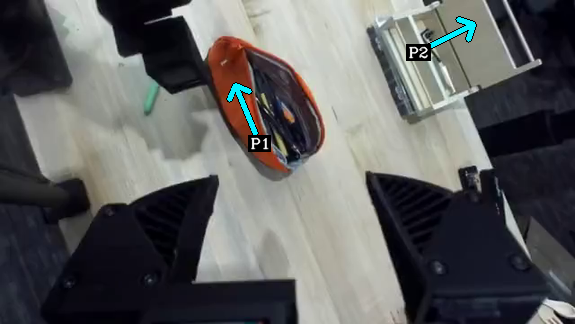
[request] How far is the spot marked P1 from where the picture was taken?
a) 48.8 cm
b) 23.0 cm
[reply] a) 48.8 cm
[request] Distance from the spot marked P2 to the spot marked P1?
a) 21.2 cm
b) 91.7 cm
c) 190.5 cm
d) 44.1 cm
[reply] d) 44.1 cm
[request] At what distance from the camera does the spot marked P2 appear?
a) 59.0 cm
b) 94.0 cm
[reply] a) 59.0 cm
